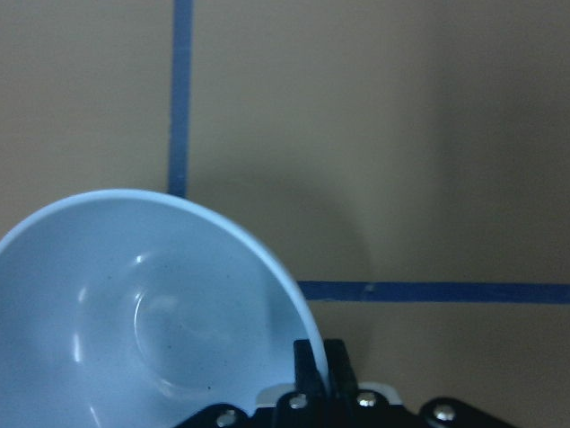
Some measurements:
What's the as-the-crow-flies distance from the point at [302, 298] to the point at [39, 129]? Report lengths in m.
Around 0.171 m

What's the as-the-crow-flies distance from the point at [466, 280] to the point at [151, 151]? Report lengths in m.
Around 0.177 m

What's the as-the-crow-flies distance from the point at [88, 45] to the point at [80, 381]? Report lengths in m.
Around 0.168 m

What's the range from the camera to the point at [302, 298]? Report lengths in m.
Around 0.146 m

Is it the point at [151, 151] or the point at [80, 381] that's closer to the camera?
The point at [80, 381]

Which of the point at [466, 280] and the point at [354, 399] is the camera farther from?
The point at [466, 280]

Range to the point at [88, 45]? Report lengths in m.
Around 0.220 m

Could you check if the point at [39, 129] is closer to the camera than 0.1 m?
No

